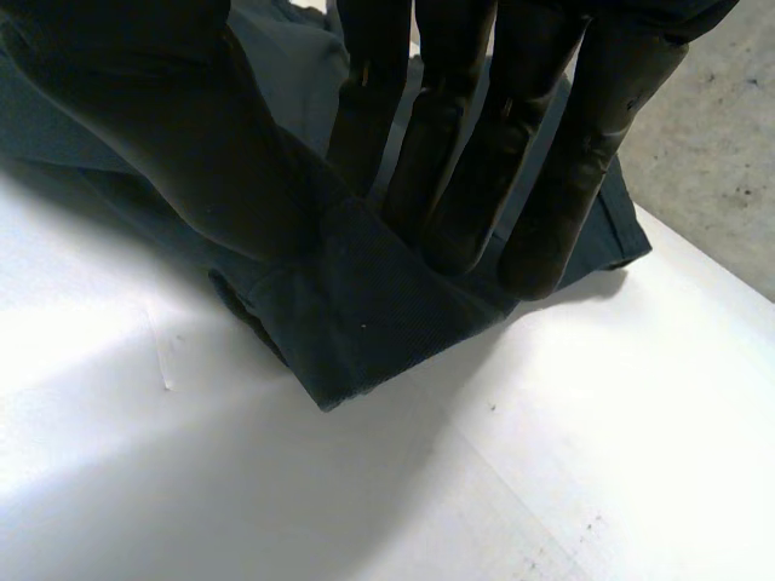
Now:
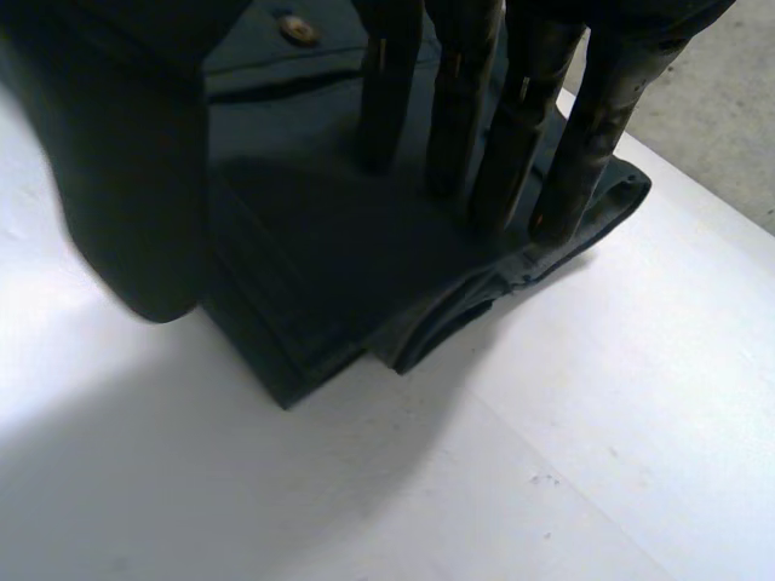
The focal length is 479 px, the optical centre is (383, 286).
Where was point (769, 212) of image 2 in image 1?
out of view
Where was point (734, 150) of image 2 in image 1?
out of view
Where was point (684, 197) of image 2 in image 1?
[768, 325]
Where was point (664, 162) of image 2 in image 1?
[741, 284]
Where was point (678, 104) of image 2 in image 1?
[756, 227]
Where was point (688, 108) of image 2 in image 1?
[767, 232]
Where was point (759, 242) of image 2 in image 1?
out of view
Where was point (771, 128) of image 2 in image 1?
out of view
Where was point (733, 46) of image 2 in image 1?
out of view
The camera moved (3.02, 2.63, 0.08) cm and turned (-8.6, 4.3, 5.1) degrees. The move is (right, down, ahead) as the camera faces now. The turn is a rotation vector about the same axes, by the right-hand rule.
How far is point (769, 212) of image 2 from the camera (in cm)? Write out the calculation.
In image 1: out of view, so can't triangulate
Estimated depth ~ 53.5 cm
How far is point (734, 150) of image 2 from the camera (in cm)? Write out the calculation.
In image 1: out of view, so can't triangulate
Estimated depth ~ 53.2 cm
